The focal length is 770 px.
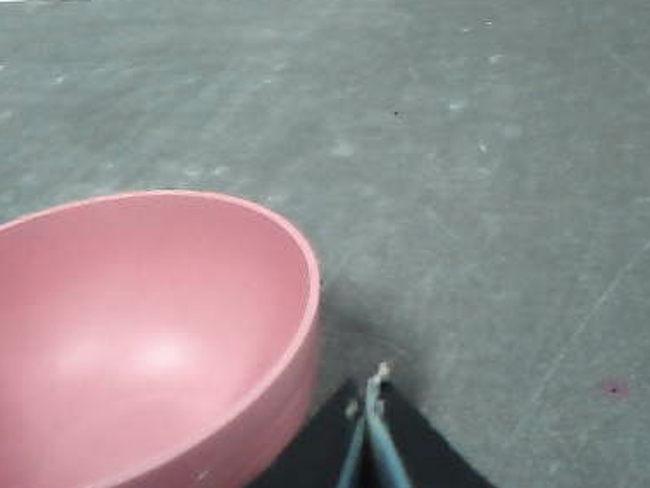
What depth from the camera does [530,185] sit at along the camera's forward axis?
16.19 inches

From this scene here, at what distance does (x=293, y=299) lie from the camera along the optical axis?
26.4cm

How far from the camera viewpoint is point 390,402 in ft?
0.386

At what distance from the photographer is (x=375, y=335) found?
32.8 cm

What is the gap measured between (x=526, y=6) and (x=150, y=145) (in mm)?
349

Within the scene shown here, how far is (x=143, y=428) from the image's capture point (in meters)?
0.295

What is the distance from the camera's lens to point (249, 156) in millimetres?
485

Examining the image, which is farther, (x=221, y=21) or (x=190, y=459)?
(x=221, y=21)

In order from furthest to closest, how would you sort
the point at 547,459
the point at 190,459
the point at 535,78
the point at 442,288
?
the point at 535,78 > the point at 442,288 > the point at 547,459 > the point at 190,459

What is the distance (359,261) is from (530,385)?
11.3 cm

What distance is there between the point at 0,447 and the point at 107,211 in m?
0.093

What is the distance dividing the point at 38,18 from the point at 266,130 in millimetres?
408

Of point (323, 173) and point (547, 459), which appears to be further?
point (323, 173)

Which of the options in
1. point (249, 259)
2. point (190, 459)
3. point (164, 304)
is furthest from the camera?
point (164, 304)

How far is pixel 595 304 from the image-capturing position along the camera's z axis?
0.323 meters

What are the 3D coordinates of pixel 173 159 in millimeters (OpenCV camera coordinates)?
(-95, -53, 493)

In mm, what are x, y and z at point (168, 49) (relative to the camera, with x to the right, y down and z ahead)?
(-133, -167, 674)

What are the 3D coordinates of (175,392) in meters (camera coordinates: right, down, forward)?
(-0.058, 0.058, 0.306)

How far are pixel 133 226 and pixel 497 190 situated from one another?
197 millimetres

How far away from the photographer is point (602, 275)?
0.339 m

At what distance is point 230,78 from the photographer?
0.602m

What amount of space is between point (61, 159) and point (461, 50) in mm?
299

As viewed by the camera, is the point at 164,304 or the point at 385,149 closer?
the point at 164,304
